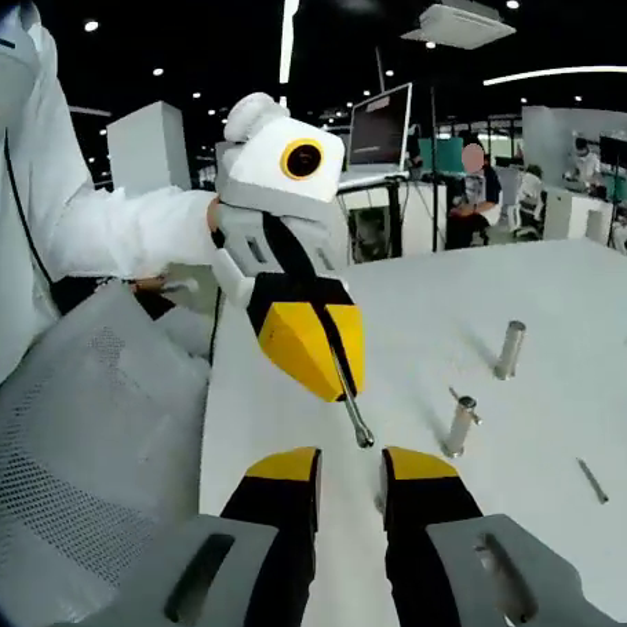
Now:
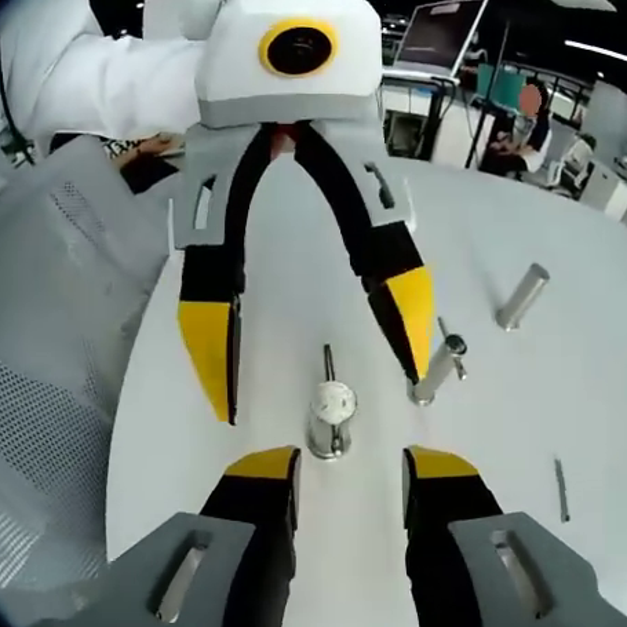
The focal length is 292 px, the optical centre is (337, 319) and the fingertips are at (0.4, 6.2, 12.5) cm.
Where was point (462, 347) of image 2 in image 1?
[472, 402]
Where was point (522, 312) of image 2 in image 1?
[514, 361]
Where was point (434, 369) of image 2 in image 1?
[456, 426]
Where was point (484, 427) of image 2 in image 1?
[510, 458]
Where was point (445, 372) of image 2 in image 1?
[466, 426]
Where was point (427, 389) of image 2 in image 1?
[456, 443]
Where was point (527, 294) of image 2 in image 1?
[513, 347]
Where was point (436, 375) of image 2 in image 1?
[459, 430]
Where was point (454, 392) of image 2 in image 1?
[477, 440]
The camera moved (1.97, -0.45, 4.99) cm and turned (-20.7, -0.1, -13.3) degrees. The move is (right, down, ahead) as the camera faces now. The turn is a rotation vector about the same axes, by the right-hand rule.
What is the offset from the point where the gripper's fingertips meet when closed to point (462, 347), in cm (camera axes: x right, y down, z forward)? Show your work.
In image 1: (472, 402)
Lens distortion: too large to triangulate
Estimated depth ≈ 14.0 cm
Right of the camera ≈ 6.4 cm
Down from the camera ≈ 1.4 cm
Offset = (right, down, depth) - fingertips = (6.4, 1.4, 14.0) - (0.4, 6.2, 12.5) = (6.0, -4.8, 1.5) cm
Between the fingers? no
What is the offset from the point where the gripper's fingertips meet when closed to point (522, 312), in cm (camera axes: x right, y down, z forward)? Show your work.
In image 1: (514, 361)
Lens distortion: too large to triangulate
Estimated depth ≈ 21.8 cm
Right of the camera ≈ 16.2 cm
Down from the camera ≈ -0.7 cm
Offset = (right, down, depth) - fingertips = (16.2, -0.7, 21.8) - (0.4, 6.2, 12.5) = (15.8, -6.9, 9.3) cm
Between the fingers? no
